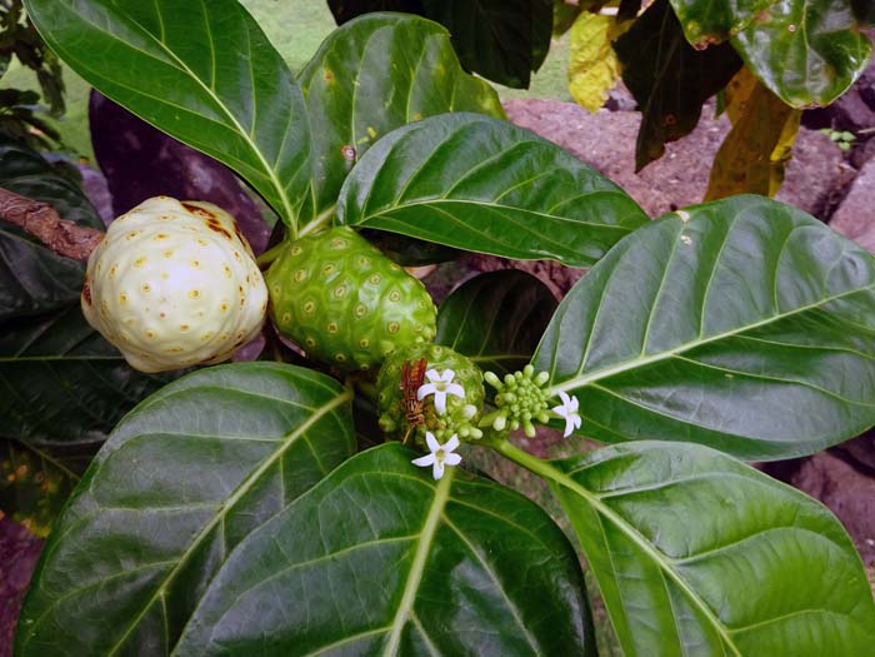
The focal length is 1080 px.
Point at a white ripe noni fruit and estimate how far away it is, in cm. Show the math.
Location: (174, 285)
Edges: (88, 272), (266, 300)
Span in the image = sqrt((266 - 88)^2 + (300 - 272)^2) = 180 px
Real span: about 5.6 cm
Depth = focal length * real span / span in the image = 1080 * 5.6 / 180 = 33.6 cm
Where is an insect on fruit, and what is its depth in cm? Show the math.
Location: (410, 393)
Edges: (405, 443), (414, 361)
Span in the image = sqrt((414 - 405)^2 + (443 - 361)^2) = 82 px
Real span: about 2.6 cm
Depth = focal length * real span / span in the image = 1080 * 2.6 / 82 = 34.2 cm
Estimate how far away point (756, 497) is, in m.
0.343
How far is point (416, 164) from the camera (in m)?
0.411
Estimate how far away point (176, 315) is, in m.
0.329
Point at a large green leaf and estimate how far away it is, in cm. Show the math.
Location: (398, 575)
Edges: (210, 586), (578, 563)
Span in the image = sqrt((578 - 210)^2 + (586 - 563)^2) = 369 px
Real span: about 11.0 cm
Depth = focal length * real span / span in the image = 1080 * 11.0 / 369 = 32.2 cm
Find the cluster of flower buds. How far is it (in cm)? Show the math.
Location: (528, 403)
Edges: (484, 379), (579, 414)
Span in the image = sqrt((579 - 484)^2 + (414 - 379)^2) = 101 px
Real span: about 3.4 cm
Depth = focal length * real span / span in the image = 1080 * 3.4 / 101 = 36.4 cm
